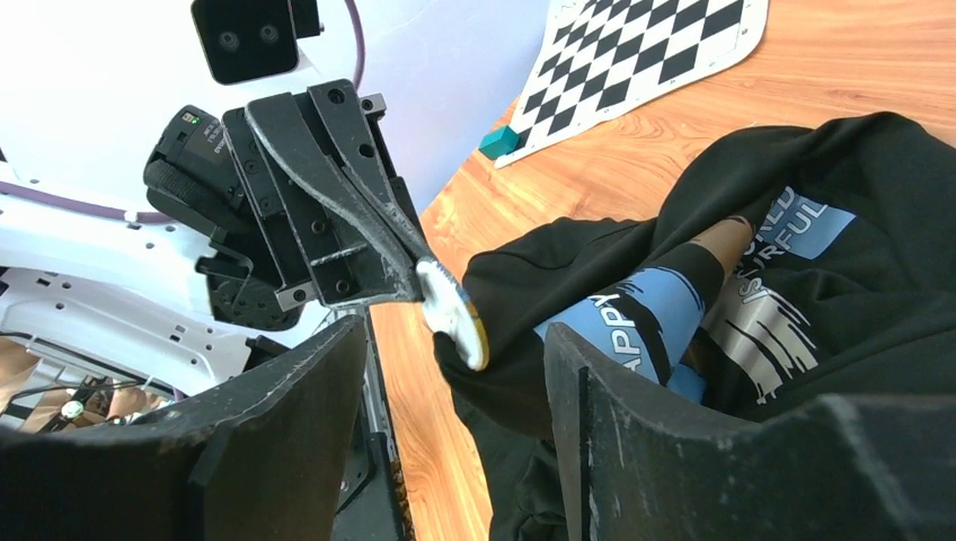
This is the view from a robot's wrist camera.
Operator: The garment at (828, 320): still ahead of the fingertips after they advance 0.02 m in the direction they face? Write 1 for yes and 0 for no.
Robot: 1
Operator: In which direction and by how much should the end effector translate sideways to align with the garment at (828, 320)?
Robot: 0.165 m right
